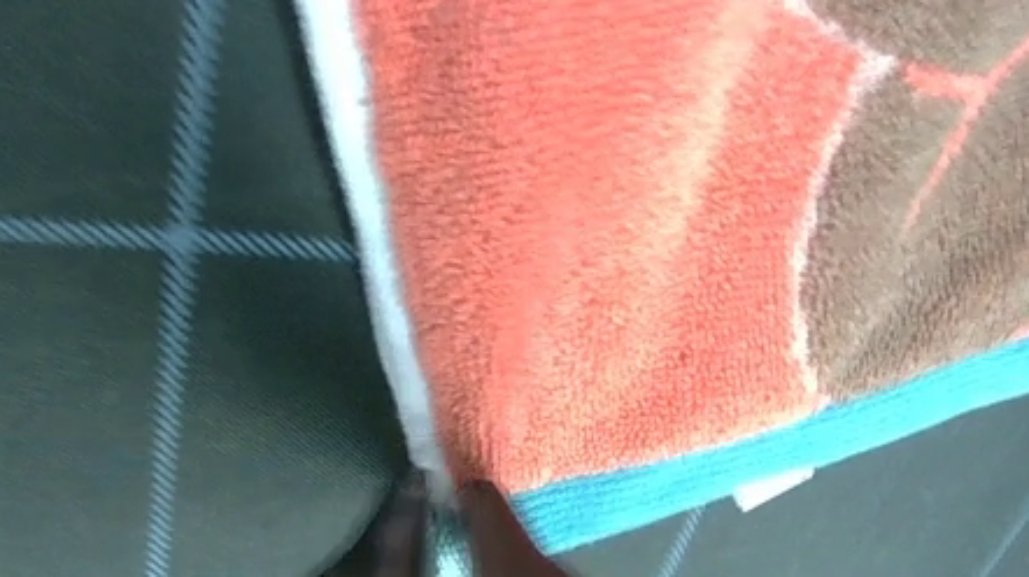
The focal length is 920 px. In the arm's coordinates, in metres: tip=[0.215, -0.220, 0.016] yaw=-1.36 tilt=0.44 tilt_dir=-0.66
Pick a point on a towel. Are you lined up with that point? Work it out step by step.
Towel: at (739, 131)
Going straight down, the gripper lands at: (444, 498)
Gap right in the picture: about 0.045 m
Gap up in the picture: about 0.057 m
Picture right, in the arm's axes = (cos(yaw), sin(yaw)) = (cos(-1.36), sin(-1.36)) = (0.209, -0.978)
Picture up, in the arm's axes = (-sin(yaw), cos(yaw)) = (0.978, 0.209)
Move = gap right * picture right + gap up * picture up = 0.045 * (0.209, -0.978) + 0.057 * (0.978, 0.209) = (0.065, -0.032) m
Goal = tip + move = (0.215, -0.220) + (0.065, -0.032) = (0.280, -0.252) m
Distance to move = sqrt(0.065^2 + (-0.032)^2) = 0.072 m
Lined up (within 0.02 m)? 0.072 >= 0.02, so no
